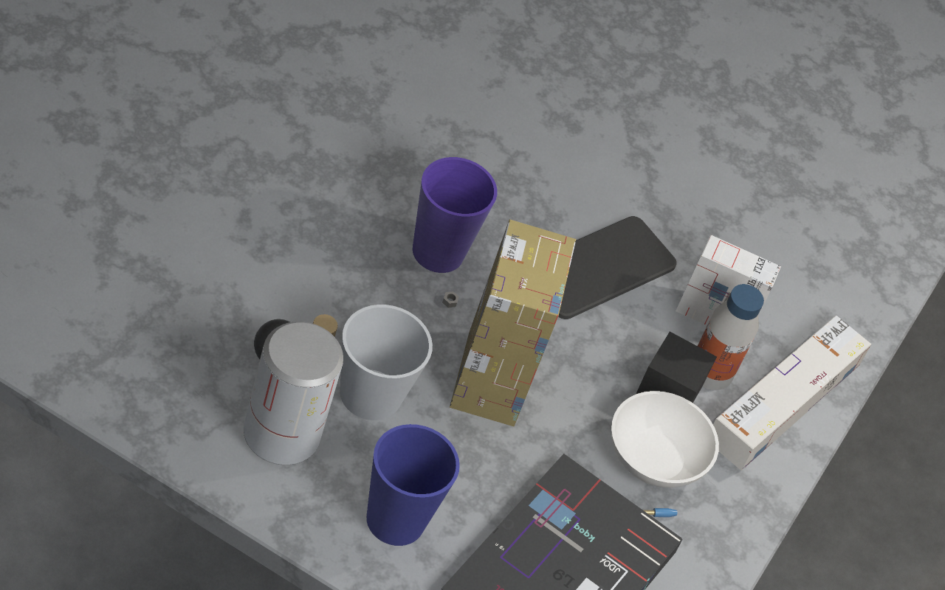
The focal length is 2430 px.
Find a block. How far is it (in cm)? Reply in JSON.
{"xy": [678, 369], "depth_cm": 214.2}
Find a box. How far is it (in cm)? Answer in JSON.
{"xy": [789, 391], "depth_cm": 217.0}
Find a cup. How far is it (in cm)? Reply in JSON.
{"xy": [451, 212], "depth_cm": 213.6}
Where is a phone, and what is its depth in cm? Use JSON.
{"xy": [613, 265], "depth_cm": 225.4}
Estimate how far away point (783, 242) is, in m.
2.329
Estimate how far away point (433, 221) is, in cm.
215.4
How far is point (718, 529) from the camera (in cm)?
210.4
